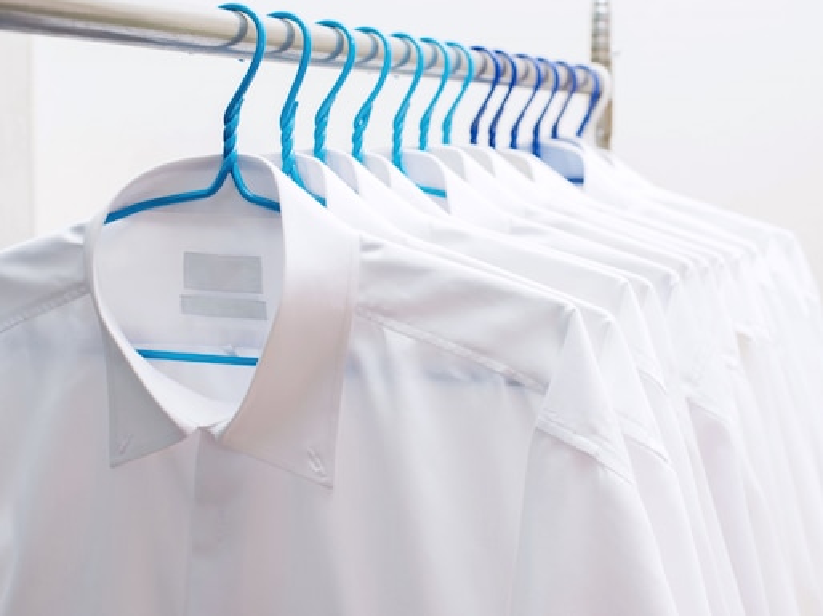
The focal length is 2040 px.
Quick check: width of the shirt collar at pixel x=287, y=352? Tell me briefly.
The physical width of the shirt collar at pixel x=287, y=352 comes out to 14.9 centimeters.

